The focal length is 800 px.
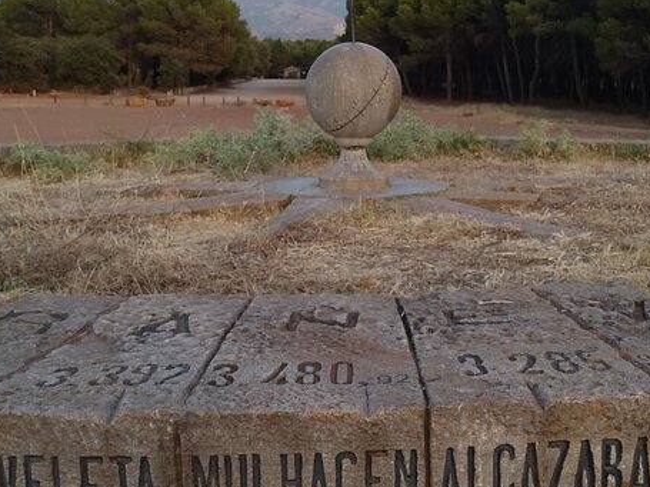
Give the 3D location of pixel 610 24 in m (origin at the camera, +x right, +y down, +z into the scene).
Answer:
(9.17, -7.02, 25.32)

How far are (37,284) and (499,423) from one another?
2.66 m

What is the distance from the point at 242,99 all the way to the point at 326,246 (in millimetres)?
33596

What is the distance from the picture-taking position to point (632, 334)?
236 centimetres

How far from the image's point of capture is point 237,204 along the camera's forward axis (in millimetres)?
5905

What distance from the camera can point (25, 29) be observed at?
171ft

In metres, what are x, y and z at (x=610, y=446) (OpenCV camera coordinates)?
(0.72, 0.51, 1.98)

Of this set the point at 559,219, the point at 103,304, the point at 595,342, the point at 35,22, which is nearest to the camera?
the point at 595,342

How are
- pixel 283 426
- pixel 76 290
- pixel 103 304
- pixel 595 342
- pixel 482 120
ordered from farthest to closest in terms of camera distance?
1. pixel 482 120
2. pixel 76 290
3. pixel 103 304
4. pixel 595 342
5. pixel 283 426

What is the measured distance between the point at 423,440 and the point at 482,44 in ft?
125

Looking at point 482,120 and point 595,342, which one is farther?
point 482,120

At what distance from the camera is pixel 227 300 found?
2765 mm

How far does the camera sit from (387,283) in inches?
152

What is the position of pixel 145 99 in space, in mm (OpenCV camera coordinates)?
(-7869, -6319, 35344)

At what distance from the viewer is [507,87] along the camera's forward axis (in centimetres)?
3720

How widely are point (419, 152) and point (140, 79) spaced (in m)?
42.8

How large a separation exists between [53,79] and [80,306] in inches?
1754

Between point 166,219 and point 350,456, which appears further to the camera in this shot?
point 166,219

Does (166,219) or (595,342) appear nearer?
(595,342)

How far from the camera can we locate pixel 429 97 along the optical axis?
45806 millimetres

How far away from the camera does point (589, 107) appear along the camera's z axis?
3282 cm

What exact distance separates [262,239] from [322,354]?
259cm

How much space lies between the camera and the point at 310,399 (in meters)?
1.97
